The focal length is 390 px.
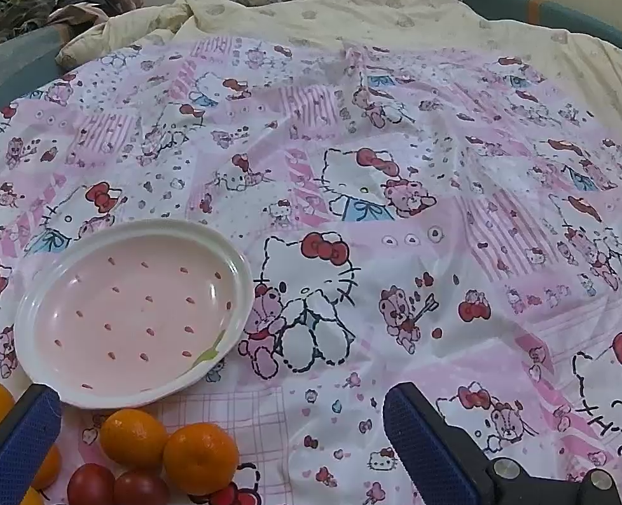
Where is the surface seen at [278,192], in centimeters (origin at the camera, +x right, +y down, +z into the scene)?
(-3.3, -6.3, 40.5)

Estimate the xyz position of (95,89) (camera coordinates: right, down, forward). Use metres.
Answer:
(-0.361, -0.299, 0.573)

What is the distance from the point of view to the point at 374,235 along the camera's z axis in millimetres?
347

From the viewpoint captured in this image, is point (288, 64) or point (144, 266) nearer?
point (144, 266)

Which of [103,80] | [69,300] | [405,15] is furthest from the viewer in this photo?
[405,15]

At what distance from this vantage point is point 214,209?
0.392 metres

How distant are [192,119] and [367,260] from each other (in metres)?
0.347

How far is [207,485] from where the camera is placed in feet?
0.594

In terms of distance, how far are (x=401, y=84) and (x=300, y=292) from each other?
0.456 m

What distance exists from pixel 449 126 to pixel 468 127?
5.7 cm

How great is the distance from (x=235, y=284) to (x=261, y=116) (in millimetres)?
326

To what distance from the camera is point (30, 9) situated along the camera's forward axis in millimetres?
643

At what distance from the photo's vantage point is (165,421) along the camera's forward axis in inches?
8.90

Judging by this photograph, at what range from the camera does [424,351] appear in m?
0.280

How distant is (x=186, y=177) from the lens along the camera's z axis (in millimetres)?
421

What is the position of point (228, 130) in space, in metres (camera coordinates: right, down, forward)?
(-0.109, -0.170, 0.518)

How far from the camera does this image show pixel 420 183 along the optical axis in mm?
401

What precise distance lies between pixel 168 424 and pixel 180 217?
211 mm

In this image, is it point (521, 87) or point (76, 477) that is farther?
point (521, 87)

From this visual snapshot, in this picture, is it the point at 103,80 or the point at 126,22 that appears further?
the point at 126,22

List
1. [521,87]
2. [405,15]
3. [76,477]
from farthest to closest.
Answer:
[405,15] > [521,87] > [76,477]

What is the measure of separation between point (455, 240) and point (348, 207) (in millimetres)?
108

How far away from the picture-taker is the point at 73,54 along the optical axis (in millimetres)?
700
